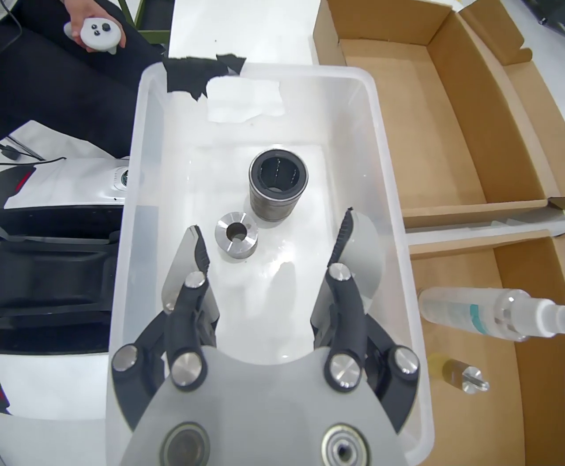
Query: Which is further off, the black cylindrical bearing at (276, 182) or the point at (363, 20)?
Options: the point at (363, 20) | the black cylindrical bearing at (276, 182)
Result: the point at (363, 20)
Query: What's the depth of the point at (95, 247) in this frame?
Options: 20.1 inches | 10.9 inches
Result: 20.1 inches
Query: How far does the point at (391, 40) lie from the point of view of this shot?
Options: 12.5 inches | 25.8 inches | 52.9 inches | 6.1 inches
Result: 12.5 inches
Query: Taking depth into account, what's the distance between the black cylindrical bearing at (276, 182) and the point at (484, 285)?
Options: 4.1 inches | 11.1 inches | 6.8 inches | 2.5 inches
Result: 11.1 inches
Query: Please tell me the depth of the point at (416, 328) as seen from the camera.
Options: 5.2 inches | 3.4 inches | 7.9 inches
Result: 5.2 inches
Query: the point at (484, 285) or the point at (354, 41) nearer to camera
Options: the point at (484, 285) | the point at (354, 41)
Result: the point at (484, 285)
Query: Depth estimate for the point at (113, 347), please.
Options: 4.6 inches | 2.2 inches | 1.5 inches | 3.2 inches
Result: 4.6 inches
